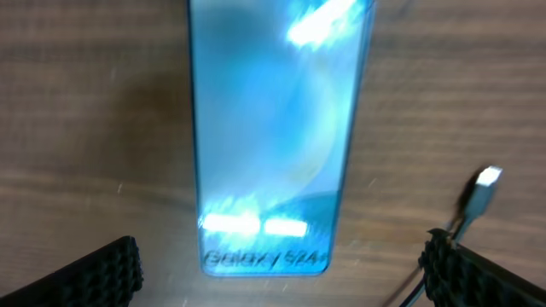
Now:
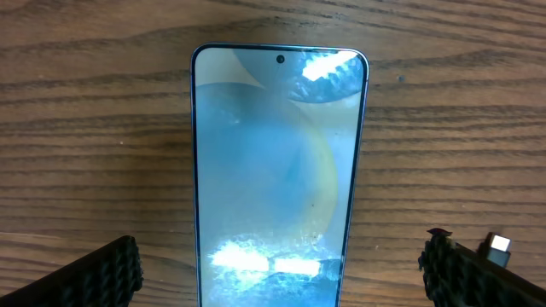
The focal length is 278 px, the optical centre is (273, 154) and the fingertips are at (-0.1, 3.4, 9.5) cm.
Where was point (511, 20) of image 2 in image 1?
out of view
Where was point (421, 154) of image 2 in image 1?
[420, 88]
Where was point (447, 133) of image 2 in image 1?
[448, 66]
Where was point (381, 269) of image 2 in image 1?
[376, 204]
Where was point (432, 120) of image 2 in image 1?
[434, 51]
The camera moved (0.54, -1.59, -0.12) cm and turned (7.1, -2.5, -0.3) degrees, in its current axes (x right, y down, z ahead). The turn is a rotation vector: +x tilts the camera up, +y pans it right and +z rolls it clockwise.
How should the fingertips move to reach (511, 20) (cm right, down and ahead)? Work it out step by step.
Match in image 1: out of view, so can't triangulate
Depth ≈ 12.2 cm
Right of the camera ≈ 10.6 cm
Down from the camera ≈ -6.0 cm
From the fingertips = (right, down, depth) - fingertips = (10.6, -6.0, 12.2) - (-0.1, 3.4, 9.5) = (10.7, -9.4, 2.7) cm
Between the fingers? no
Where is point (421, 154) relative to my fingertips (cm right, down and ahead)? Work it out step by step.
Match in image 1: (420, 88)
Lens distortion: small
Without the rotation = (420, 88) rotated by (-7.1, 2.5, 0.3) degrees = (433, 123)
Disparity in y = 123 - 154 = -31 px
Pixels from centre = 123 - 154 = -31 px
Depth = (focal length · move down - pixels from centre · move ahead) / disparity = (278 · (-1.59) - (-31) · (-0.12)) / (-31) = (-442.02 - 3.72) / (-31) = -445.74 / (-31) = 14.4 cm
Right of the camera = (x - centre x) · depth / focal length = (421 - 273) · 14.4 / 278 = 7.7 cm
Down from the camera = (y - centre y) · depth / focal length = (154 - 154) · 14.4 / 278 = 0.0 cm
From the fingertips = (right, down, depth) - fingertips = (7.7, 0.0, 14.4) - (-0.1, 3.4, 9.5) = (7.8, -3.4, 4.9) cm
Between the fingers? no
